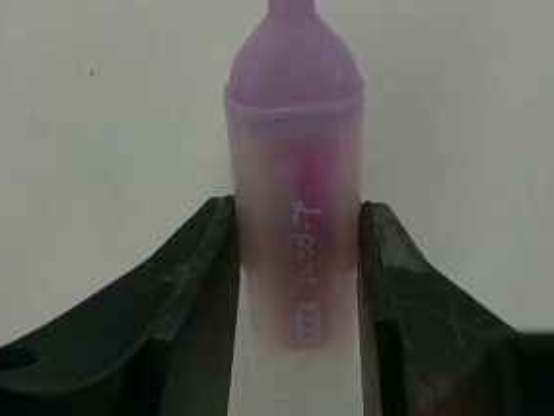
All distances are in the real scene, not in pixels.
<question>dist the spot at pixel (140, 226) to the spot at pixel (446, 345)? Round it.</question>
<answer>Around 0.22 m.</answer>
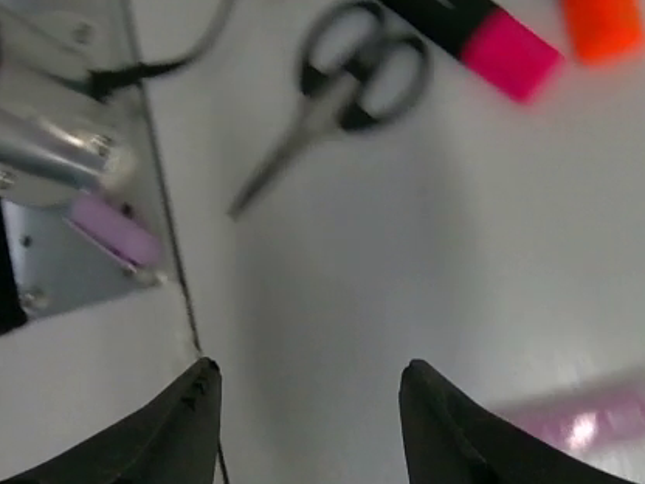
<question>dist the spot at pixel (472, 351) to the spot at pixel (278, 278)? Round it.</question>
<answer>Around 0.09 m.</answer>
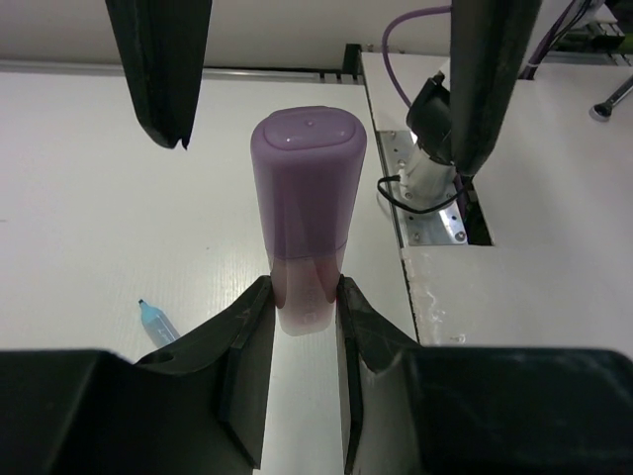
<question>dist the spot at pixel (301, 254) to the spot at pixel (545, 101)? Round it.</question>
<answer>Around 0.74 m.</answer>
